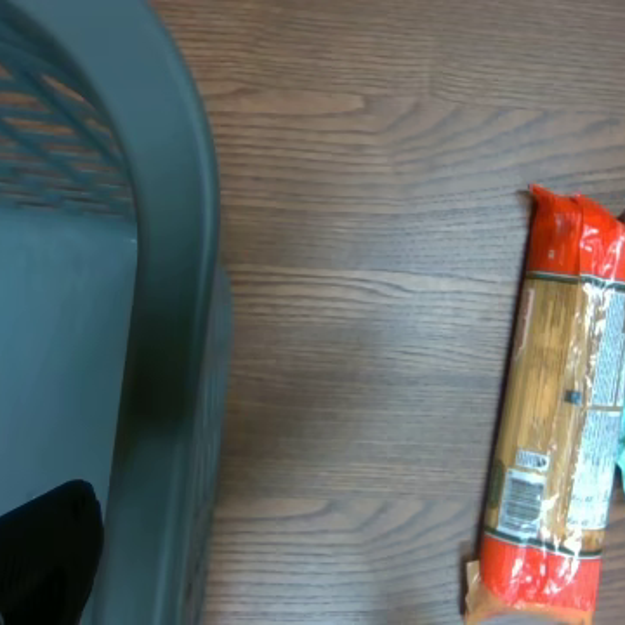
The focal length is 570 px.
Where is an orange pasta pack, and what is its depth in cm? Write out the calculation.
Location: (535, 572)
Endpoints: (504, 402), (621, 419)
Size in pixels = √((621 - 504)² + (419 - 402)²) = 118 px
True size ≈ 7.7 cm
Distance = focal length × true size / size in pixels = 570 × 7.7 / 118 = 37.2 cm
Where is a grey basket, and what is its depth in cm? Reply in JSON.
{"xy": [26, 167], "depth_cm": 26.9}
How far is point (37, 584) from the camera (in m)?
0.08
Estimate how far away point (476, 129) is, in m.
0.40
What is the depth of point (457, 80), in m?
0.40
